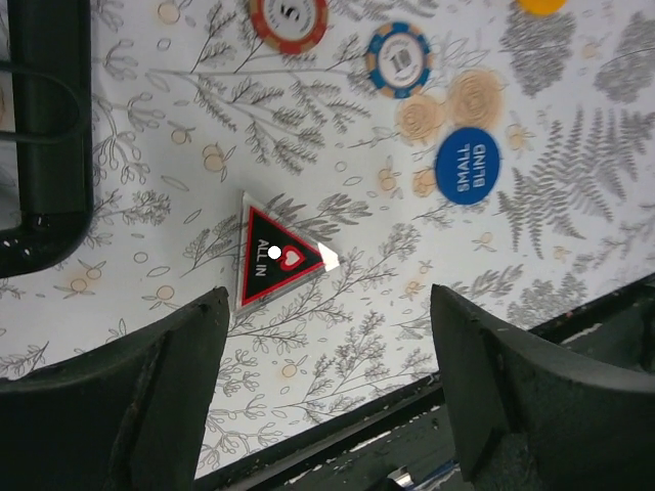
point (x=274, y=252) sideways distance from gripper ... left: 3.0 cm
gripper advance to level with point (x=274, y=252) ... 5.9 cm
